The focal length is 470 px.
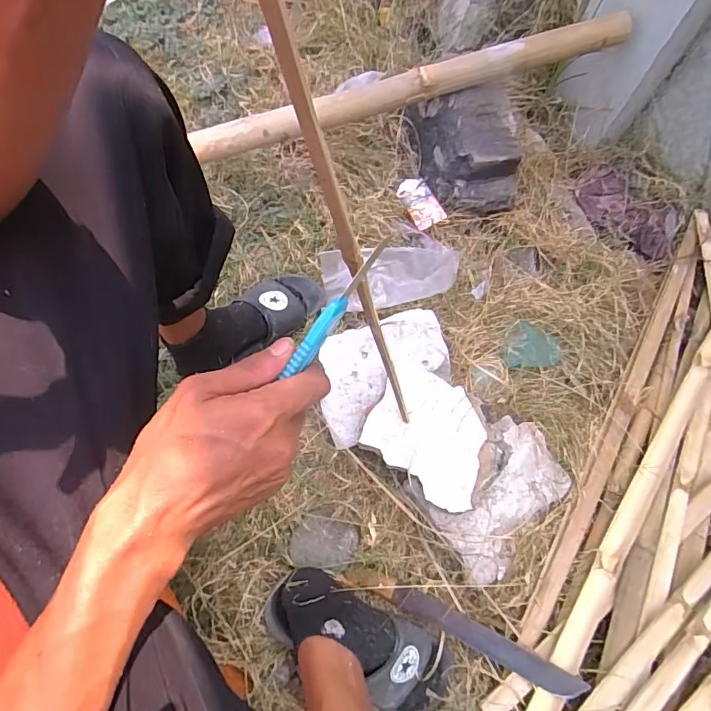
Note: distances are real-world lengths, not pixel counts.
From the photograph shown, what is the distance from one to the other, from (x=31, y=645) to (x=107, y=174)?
0.884 feet

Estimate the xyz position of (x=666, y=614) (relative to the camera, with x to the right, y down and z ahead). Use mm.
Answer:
(384, 320, 584)

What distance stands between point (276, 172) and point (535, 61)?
0.459m

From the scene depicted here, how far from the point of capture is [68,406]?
0.316 m

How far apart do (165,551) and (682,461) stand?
720 millimetres

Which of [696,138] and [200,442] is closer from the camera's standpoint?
[200,442]

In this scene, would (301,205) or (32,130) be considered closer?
(32,130)

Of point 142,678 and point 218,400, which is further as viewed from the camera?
point 142,678

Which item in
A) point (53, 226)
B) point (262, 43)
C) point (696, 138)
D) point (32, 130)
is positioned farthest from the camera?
point (262, 43)

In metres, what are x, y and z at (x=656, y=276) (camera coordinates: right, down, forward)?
(0.502, -0.132, 0.787)

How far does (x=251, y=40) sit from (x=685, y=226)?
34.27 inches

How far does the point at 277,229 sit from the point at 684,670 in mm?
834

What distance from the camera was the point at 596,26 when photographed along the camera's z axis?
72.7 centimetres

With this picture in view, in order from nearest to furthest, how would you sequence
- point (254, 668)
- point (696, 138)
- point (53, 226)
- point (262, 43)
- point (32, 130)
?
point (32, 130) → point (53, 226) → point (254, 668) → point (696, 138) → point (262, 43)

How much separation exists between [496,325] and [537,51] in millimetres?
428

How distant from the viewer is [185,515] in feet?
0.815

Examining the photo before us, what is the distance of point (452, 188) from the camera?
799 millimetres

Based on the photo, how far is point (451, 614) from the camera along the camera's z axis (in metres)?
0.595

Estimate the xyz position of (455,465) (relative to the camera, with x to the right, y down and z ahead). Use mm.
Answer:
(120, 131, 567)

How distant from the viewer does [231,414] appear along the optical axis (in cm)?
24.9

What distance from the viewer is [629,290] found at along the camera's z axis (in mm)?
771

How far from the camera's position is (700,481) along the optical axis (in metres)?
0.676

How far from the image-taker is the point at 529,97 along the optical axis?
92.7cm
